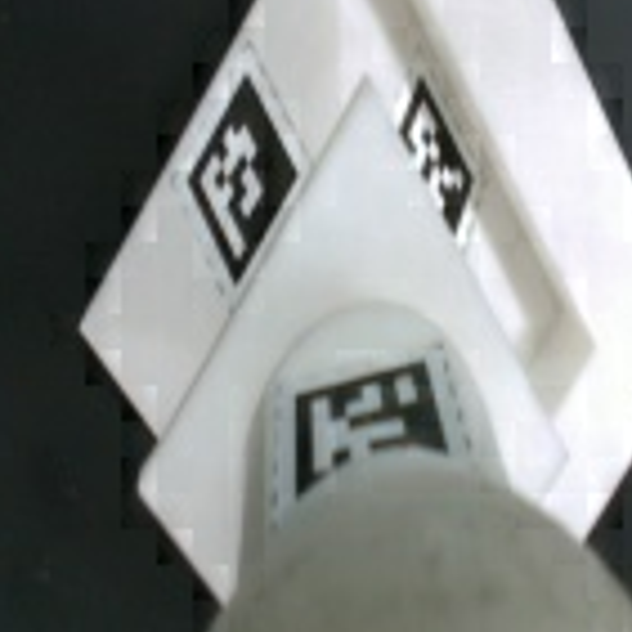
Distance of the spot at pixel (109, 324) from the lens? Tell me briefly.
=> Its depth is about 18 centimeters.
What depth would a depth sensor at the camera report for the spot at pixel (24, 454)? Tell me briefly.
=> Roughly 19 centimeters.
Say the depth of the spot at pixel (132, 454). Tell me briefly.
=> It's 19 centimeters away.
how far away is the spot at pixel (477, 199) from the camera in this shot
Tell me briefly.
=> 18 centimeters or so.
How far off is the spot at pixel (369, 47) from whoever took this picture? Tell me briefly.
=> Roughly 17 centimeters.
